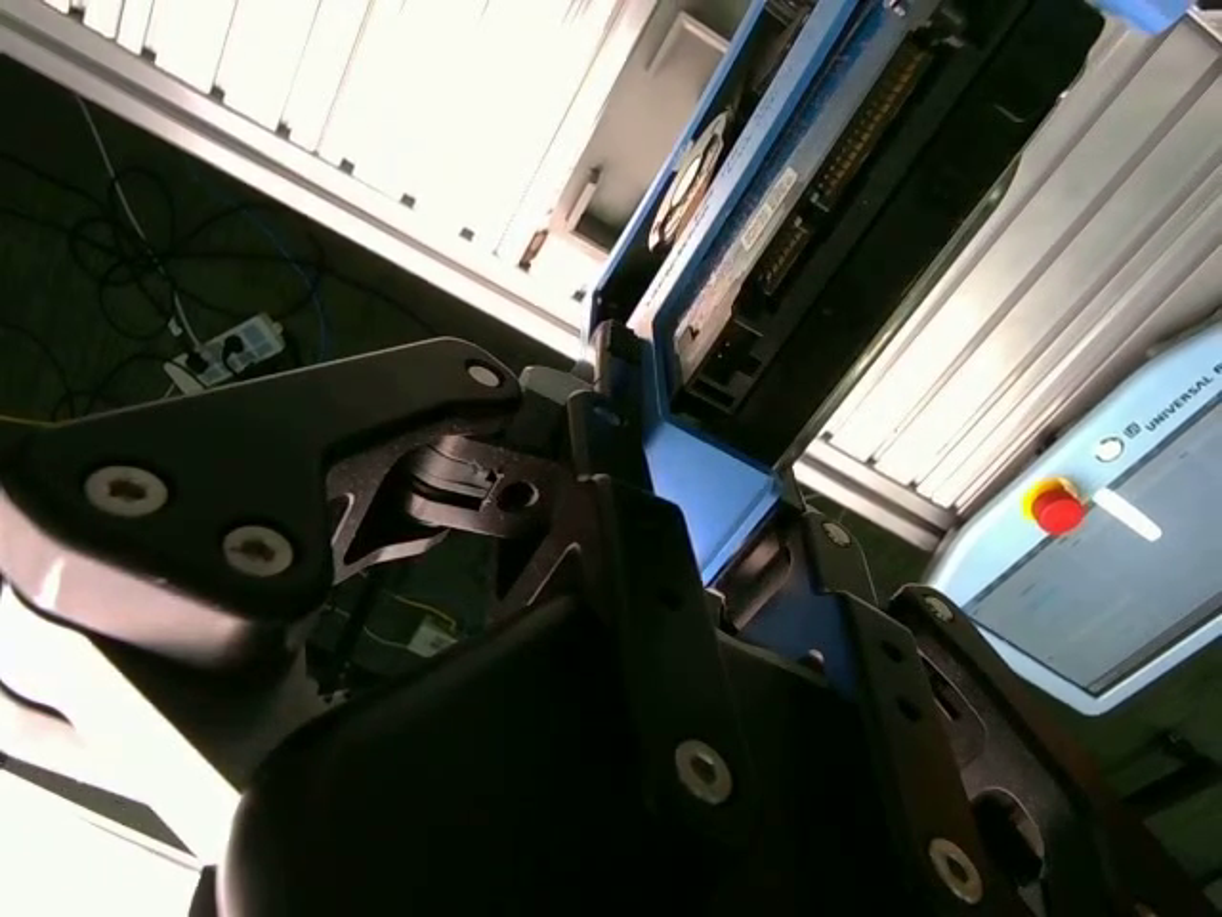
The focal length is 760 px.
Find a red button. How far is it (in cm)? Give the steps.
Position in the image: (1058, 511)
Endpoints: (1041, 495), (1074, 528)
Apparent size = √((1074 − 1041)² + (528 − 495)²) = 47 px
Real size ≈ 3.2 cm
Distance from the camera = focal length × real size ÷ apparent size = 760 × 3.2 ÷ 47 = 51.7 cm
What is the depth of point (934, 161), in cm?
11.5
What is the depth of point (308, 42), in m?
0.41
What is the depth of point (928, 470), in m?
0.54
